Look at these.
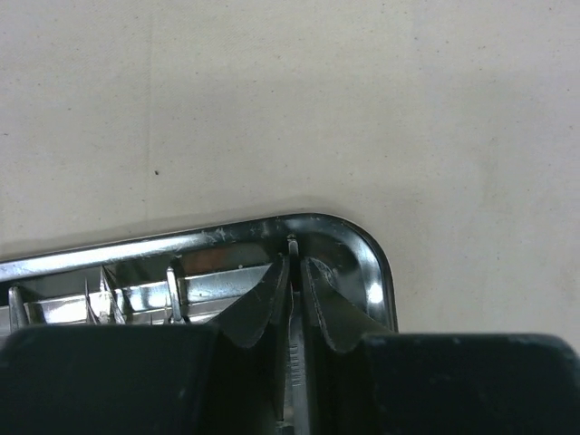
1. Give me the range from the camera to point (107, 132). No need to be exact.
0.13 metres.
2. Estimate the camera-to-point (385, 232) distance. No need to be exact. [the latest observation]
0.15 metres.
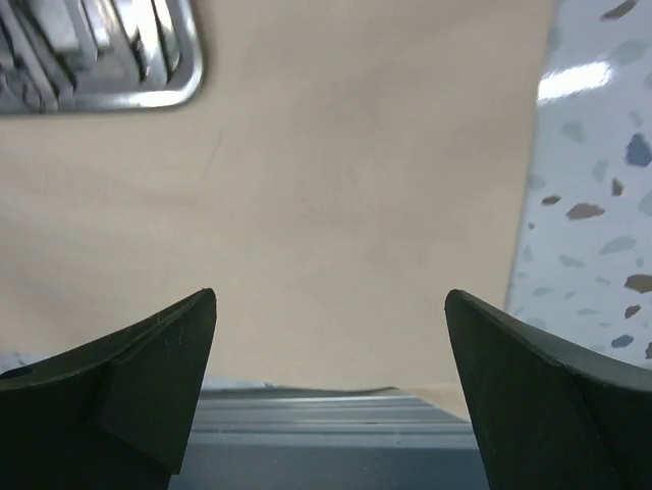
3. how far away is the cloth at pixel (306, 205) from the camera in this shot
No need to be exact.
0.29 metres.
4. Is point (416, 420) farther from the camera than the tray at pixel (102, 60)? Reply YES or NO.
YES.
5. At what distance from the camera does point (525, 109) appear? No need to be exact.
0.23 metres.
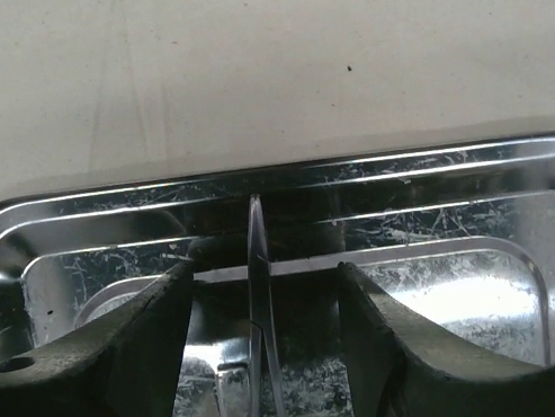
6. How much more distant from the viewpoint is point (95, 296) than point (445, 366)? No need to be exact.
0.09 metres.
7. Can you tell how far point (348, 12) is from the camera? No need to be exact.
0.14 metres.
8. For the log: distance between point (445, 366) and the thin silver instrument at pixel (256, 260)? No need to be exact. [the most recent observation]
0.09 metres.
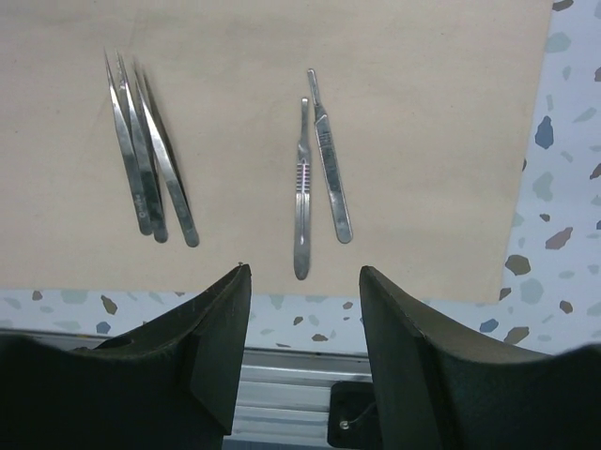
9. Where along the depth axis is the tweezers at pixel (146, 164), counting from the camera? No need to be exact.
0.26 metres.
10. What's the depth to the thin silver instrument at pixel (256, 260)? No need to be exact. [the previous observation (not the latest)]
0.15 metres.
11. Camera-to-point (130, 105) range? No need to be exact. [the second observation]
0.28 metres.
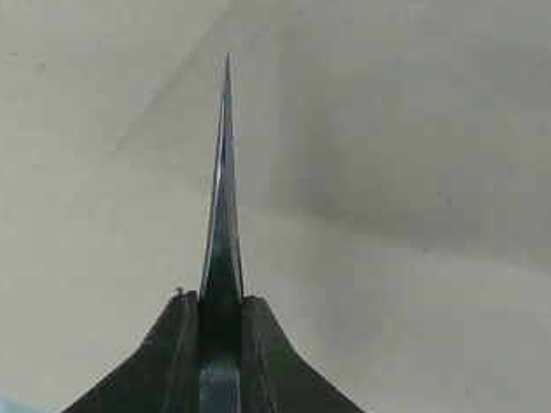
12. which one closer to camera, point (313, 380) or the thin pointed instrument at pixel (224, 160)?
Point (313, 380).
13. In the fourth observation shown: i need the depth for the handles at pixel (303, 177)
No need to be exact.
0.27 metres.
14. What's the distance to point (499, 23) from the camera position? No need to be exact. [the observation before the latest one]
0.23 metres.
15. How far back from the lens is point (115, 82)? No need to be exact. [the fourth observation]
0.25 metres.
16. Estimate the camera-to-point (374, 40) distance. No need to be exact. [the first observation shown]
0.13 metres.
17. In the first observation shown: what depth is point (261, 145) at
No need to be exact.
0.14 metres.
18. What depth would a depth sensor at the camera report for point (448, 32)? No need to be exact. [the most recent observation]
0.14 metres.
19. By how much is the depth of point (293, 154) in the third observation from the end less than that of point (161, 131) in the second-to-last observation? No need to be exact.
0.11 metres.
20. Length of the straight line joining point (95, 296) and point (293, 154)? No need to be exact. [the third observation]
0.08 metres.
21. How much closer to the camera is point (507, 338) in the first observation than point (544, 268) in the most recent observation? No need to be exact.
0.13 metres.
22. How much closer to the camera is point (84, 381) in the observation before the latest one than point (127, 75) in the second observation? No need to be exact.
0.22 metres.
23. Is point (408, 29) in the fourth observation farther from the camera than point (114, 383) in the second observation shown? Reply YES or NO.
YES.
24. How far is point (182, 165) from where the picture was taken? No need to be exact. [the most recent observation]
0.17 metres.
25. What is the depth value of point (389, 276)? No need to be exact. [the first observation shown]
0.14 metres.
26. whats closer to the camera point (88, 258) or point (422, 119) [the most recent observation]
Point (422, 119).
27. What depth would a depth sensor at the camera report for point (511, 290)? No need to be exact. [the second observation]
0.30 metres.
